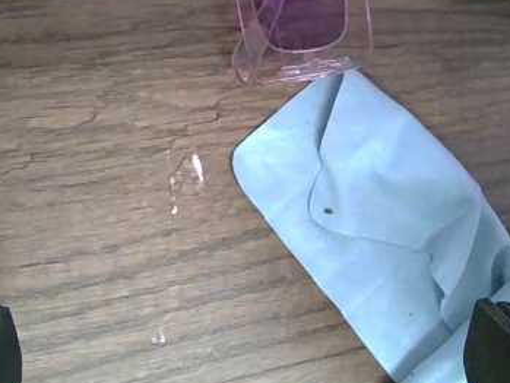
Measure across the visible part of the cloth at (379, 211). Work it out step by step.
Actual size ≈ 7.9 cm
Edges: (307, 270), (451, 155)
Apparent size = √((451 − 307)² + (270 − 155)²) = 184 px
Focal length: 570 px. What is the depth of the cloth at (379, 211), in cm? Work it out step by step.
Distance from the camera = focal length × actual size ÷ apparent size = 570 × 7.9 ÷ 184 = 24.5 cm
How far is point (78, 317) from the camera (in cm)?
20.0
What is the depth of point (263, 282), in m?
0.22
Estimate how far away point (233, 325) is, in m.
0.22
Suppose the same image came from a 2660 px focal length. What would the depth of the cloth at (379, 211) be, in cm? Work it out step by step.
Distance from the camera = focal length × actual size ÷ apparent size = 2660 × 7.9 ÷ 184 = 114.2 cm
